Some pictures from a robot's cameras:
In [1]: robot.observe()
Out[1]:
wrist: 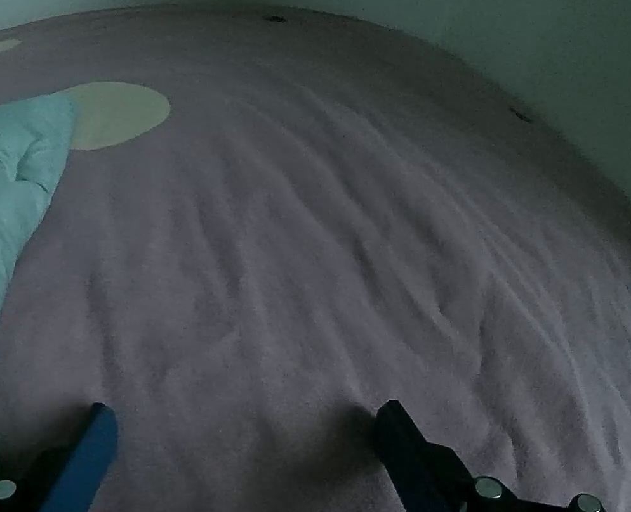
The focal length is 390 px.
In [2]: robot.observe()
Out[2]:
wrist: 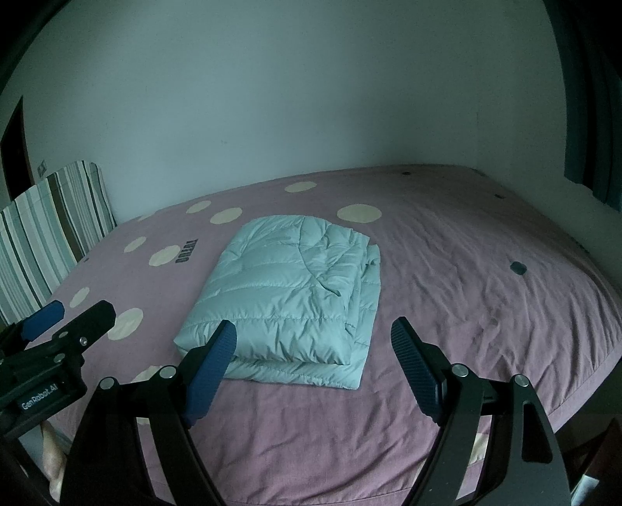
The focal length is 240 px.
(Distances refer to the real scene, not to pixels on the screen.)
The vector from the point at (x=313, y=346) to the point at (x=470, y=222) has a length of 0.46 m.
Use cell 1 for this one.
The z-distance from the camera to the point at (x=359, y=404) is 0.11 m.
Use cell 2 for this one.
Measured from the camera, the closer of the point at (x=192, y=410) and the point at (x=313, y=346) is the point at (x=192, y=410).
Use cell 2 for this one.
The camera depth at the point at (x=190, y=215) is 0.72 m.
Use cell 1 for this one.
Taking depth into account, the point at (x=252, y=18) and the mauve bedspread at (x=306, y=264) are 0.43 m apart.
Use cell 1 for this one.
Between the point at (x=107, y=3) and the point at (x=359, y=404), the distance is 0.59 m.
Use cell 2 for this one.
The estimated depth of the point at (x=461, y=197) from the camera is 0.56 m.
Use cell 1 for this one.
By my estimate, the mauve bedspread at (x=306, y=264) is 0.15 m from the camera.
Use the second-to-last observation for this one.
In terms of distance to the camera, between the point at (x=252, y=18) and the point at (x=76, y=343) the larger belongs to the point at (x=252, y=18).
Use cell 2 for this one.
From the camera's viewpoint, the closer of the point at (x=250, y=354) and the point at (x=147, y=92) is the point at (x=250, y=354).
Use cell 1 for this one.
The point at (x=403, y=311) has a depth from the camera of 0.15 m.
